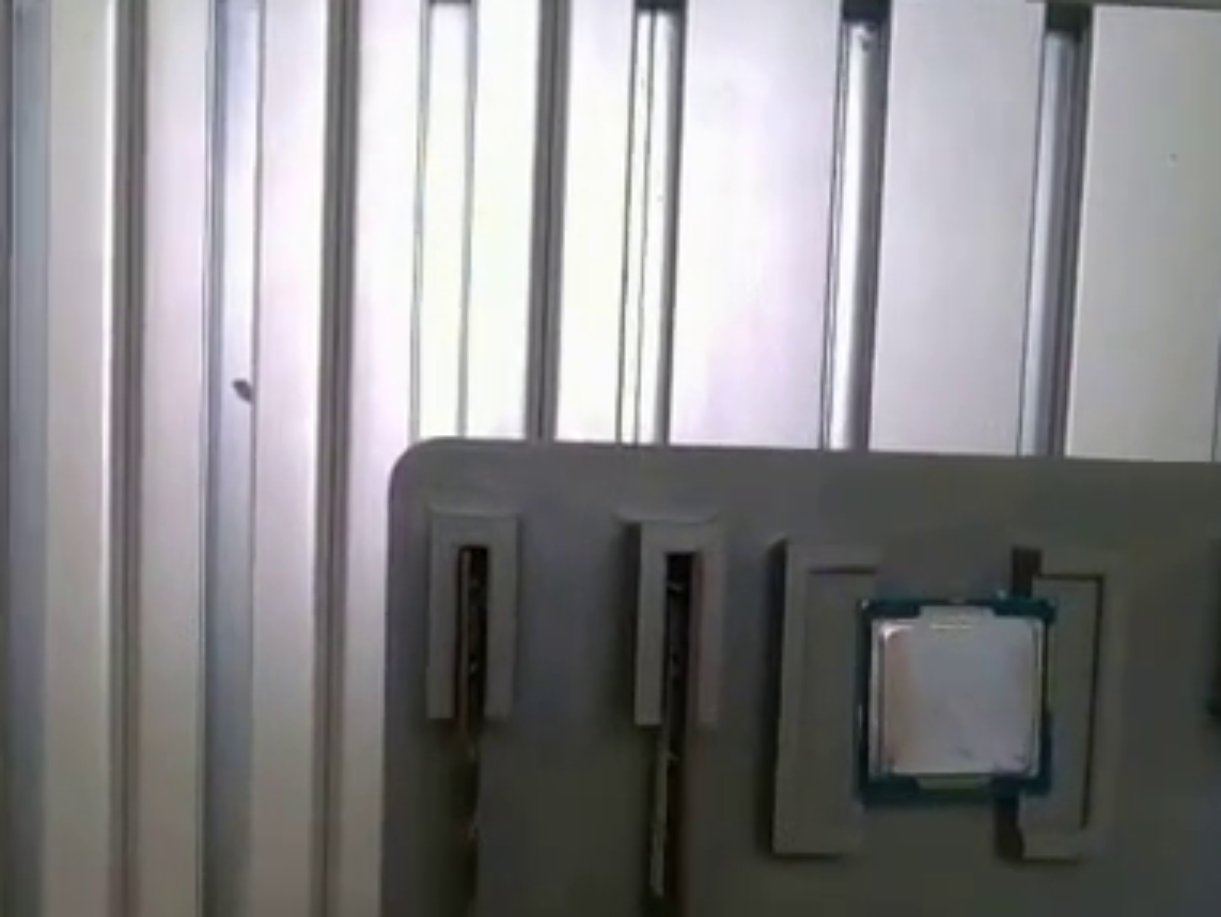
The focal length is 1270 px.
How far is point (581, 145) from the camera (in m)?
0.239
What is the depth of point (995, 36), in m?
0.239
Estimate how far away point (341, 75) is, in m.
0.237
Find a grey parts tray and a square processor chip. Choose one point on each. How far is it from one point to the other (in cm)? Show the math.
Grey parts tray: at (610, 614), depth ≈ 23.9 cm
Square processor chip: at (950, 665), depth ≈ 23.0 cm
Gap across the image ≈ 6.2 cm
Depth gap = 23.9 − 23.0 = 0.9 cm
Distance = √(gap across the image² + depth gap²) = √(6.2² + 0.9²) = 6.3 cm
